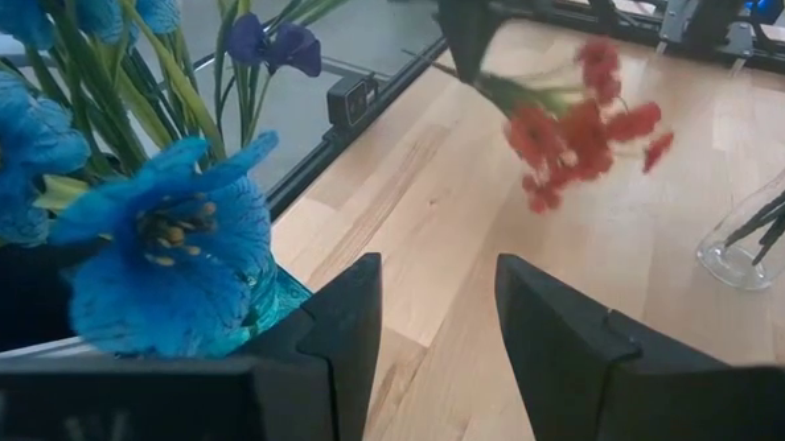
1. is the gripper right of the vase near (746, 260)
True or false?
false
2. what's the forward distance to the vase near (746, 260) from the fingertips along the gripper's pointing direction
233 mm from the fingertips.
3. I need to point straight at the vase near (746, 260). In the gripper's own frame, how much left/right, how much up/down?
You'd move 295 mm right and 119 mm down.
